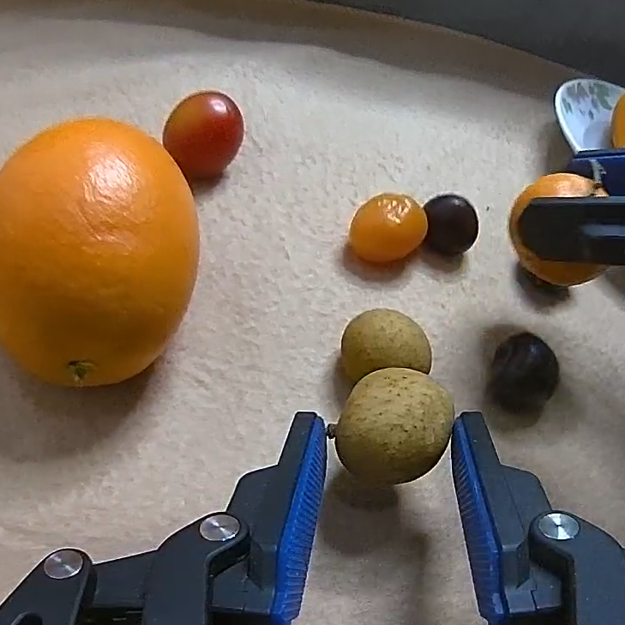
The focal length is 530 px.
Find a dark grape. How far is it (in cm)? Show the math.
Location: (450, 223)
Edges: (450, 194), (450, 257)
Span in pixels = 257 − 194 = 63 px
Physical span ≈ 2.4 cm
Distance = focal length × physical span ÷ span in pixels = 530 × 2.4 ÷ 63 = 20.2 cm
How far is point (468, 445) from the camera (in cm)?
10.6
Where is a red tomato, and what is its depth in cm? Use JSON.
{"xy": [201, 135], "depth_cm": 17.3}
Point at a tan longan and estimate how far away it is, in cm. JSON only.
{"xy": [395, 428], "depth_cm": 11.1}
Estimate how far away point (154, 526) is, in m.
0.11
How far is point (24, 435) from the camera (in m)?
0.11
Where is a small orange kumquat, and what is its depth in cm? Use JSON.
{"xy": [388, 226], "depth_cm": 17.7}
